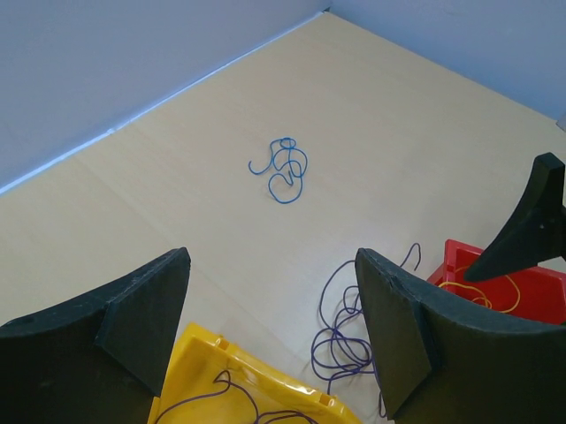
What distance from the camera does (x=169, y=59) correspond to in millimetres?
515

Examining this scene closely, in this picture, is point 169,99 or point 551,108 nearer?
point 169,99

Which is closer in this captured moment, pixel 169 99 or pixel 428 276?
pixel 428 276

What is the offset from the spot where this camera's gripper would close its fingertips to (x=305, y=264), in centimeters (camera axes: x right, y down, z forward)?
(2.9, 3.9, 25.5)

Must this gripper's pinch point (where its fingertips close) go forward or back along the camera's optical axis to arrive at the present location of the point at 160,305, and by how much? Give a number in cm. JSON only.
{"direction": "back", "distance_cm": 3.4}

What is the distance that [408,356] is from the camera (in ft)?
0.289

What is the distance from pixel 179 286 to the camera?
137 mm

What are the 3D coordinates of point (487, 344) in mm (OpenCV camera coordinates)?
(32, 20, 53)

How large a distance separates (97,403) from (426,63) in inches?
29.30

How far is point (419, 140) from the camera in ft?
1.762

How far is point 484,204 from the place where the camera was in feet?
1.559

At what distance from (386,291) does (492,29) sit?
0.688m

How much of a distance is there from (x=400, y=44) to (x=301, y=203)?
0.481 m

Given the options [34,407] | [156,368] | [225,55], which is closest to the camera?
[34,407]

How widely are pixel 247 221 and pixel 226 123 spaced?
18.2 centimetres

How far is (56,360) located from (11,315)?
37.5 centimetres

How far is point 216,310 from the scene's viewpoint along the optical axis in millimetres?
366

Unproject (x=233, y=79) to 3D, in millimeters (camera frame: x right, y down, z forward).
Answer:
(-89, -233, 587)

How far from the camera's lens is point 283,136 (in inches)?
20.50

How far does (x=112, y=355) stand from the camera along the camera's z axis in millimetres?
84

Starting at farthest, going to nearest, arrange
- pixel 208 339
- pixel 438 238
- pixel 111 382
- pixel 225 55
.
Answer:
1. pixel 225 55
2. pixel 438 238
3. pixel 208 339
4. pixel 111 382

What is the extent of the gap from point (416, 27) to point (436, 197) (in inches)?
15.82

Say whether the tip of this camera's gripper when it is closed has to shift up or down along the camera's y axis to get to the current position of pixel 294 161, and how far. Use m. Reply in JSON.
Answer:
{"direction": "up", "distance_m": 0.095}

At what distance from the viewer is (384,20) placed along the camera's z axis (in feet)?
2.319

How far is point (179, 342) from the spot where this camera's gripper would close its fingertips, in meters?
0.166

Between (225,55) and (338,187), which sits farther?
(225,55)

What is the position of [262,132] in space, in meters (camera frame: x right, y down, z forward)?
(-0.035, -0.126, 0.521)
